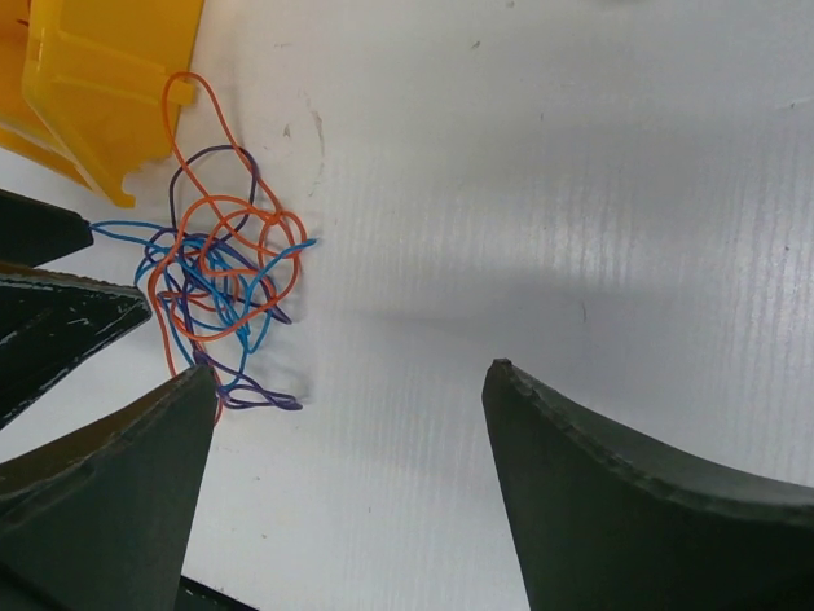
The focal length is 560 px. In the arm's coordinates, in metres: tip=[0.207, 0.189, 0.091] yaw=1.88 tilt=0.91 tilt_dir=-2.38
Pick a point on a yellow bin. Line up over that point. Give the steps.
Yellow bin: at (49, 61)
Going straight down, the gripper lands at: (449, 334)
Gap right in the picture ≈ -0.121 m
Gap up in the picture ≈ 0.100 m
Picture right, in the arm's axes = (cos(yaw), sin(yaw)) = (cos(1.88), sin(1.88)) = (-0.304, 0.953)
Picture up, in the arm's axes = (-sin(yaw), cos(yaw)) = (-0.953, -0.304)
Move = gap right * picture right + gap up * picture up = -0.121 * (-0.304, 0.953) + 0.100 * (-0.953, -0.304) = (-0.059, -0.146) m
New position = tip + move = (0.207, 0.189) + (-0.059, -0.146) = (0.148, 0.043) m
Length of the move = sqrt((-0.059)^2 + (-0.146)^2) = 0.157 m
Lined up before moving (within 0.02 m)? 0.157 >= 0.02, so no
